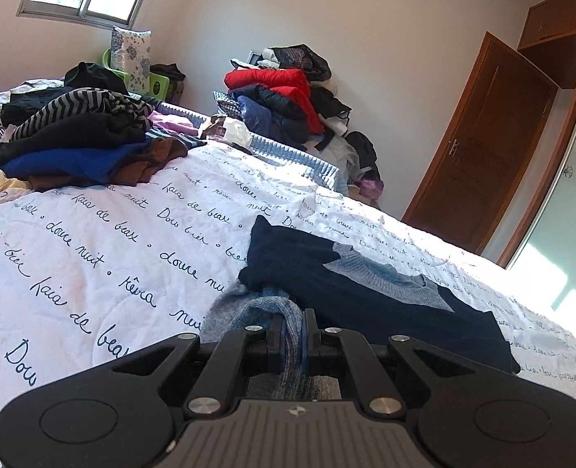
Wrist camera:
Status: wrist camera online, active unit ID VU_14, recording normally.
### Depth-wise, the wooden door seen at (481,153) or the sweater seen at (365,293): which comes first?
The sweater

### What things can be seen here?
There are piles of clothes, a dark garment laid flat, a bed with a printed white cover, a green chair, a brown door, a window and a black gripper.

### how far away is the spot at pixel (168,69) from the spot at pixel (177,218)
2.55 m

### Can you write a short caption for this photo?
A black gripper reaches over clothes laid out on a bed.

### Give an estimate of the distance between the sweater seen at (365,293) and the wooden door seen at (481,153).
2.61 m

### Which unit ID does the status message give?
The active unit ID is VU_14.

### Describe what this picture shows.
A black two-jawed gripper is over a bed with a dark garment spread on its white printed cover, while heaps of clothing sit around the far edge and a brown door stands behind.

